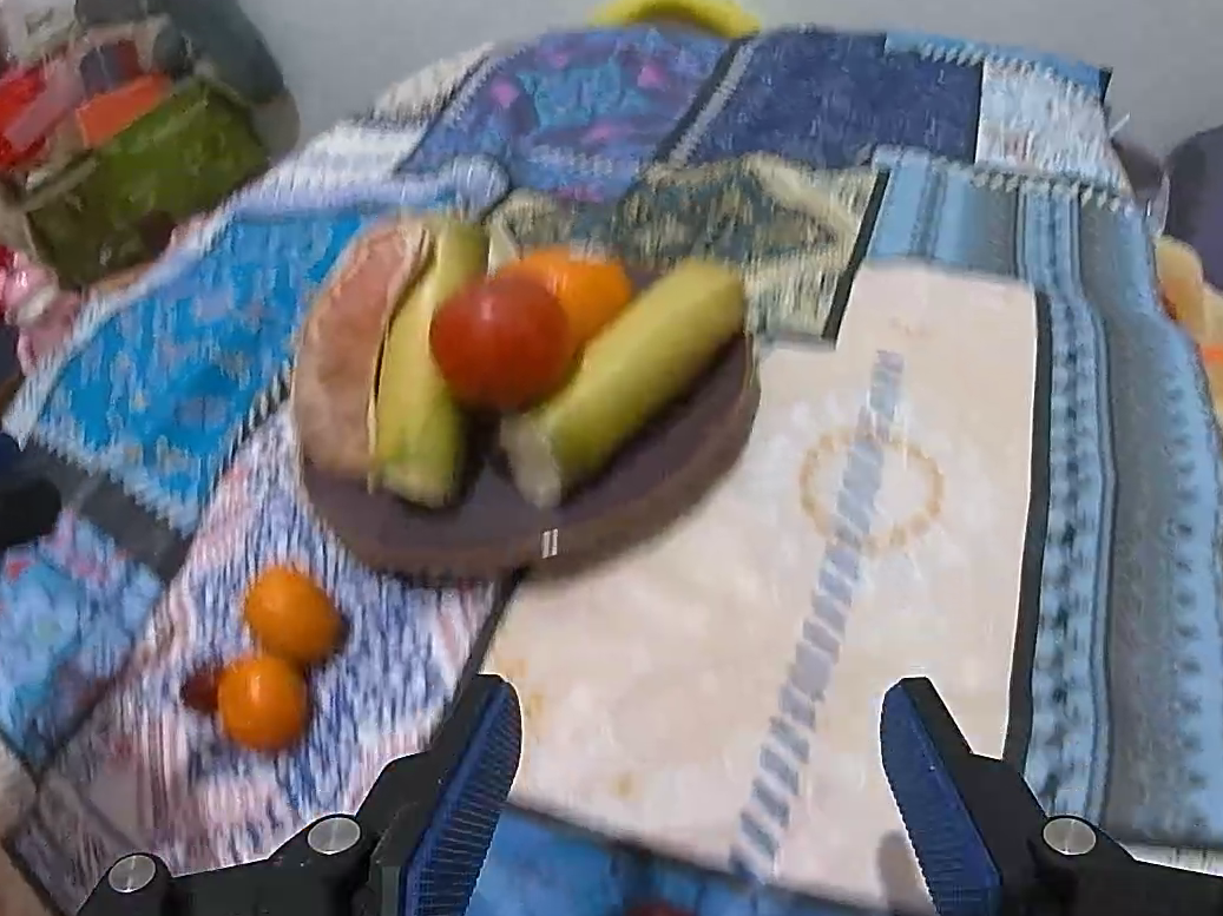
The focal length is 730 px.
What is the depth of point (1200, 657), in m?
0.201
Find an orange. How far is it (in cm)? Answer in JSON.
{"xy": [294, 620], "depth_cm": 21.9}
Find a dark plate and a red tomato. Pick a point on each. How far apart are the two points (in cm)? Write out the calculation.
Dark plate: pixel (681, 455), depth ≈ 25.1 cm
Red tomato: pixel (497, 338), depth ≈ 22.5 cm
Difference in the image plane ≈ 6.9 cm
Depth difference = 25.1 - 22.5 = 2.6 cm
Total distance = √(difference in the image plane² + depth difference²) = √(6.9² + 2.6²) = 7.4 cm
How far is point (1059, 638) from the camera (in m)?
0.216
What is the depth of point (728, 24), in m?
1.095
